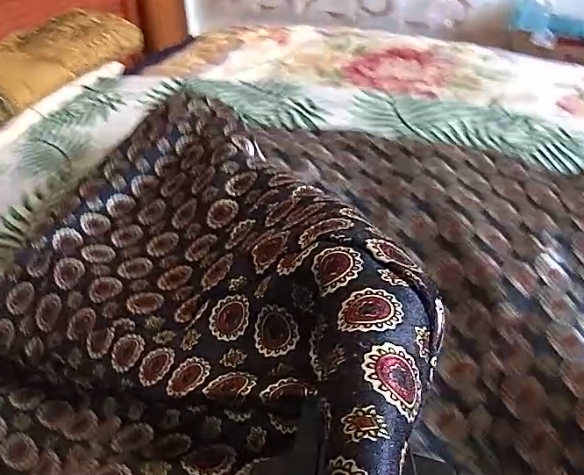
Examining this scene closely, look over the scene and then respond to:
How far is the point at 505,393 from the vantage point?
189mm

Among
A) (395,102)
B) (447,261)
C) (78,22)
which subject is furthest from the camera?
(78,22)

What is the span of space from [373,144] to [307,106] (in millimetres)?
101

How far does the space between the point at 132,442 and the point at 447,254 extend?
0.534 ft

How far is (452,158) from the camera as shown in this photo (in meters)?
0.326

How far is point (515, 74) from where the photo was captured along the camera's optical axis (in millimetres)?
1187

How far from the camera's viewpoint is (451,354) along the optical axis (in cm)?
20.6

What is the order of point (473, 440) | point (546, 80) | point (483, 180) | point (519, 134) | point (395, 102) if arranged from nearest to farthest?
point (473, 440), point (483, 180), point (519, 134), point (395, 102), point (546, 80)

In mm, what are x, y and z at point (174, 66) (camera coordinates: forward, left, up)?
(1266, 292, 420)

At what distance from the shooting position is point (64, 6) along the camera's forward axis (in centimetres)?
116.2

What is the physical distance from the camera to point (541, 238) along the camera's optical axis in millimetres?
259

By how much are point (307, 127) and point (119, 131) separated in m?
0.164

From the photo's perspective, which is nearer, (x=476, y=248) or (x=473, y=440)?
(x=473, y=440)

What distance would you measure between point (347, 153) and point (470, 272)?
0.444 feet

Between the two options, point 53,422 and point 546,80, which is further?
point 546,80

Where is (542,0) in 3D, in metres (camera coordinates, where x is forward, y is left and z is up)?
(1.712, -0.894, 0.897)

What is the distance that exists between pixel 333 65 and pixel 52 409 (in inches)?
46.36

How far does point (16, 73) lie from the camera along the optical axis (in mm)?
481

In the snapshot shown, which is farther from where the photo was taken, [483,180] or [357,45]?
[357,45]

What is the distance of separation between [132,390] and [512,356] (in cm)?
14.8

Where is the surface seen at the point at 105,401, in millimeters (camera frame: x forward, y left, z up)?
(199, 75, -63)

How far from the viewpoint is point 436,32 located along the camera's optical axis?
77.46 inches

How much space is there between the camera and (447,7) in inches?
74.37
